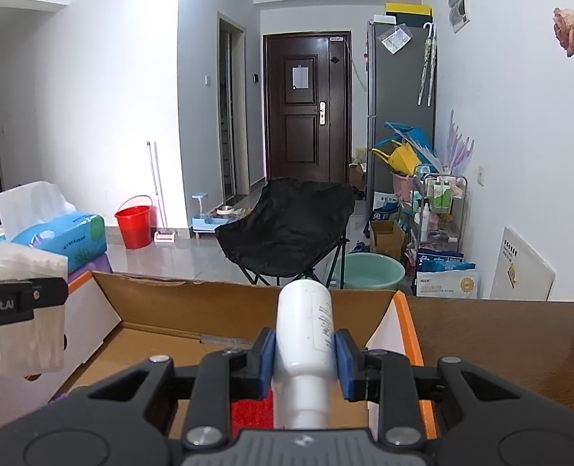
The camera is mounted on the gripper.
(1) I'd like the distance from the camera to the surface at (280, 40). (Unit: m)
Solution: 4.02 m.
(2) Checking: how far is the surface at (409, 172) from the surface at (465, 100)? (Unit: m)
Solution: 0.71 m.
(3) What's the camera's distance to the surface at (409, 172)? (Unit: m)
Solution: 2.23 m.
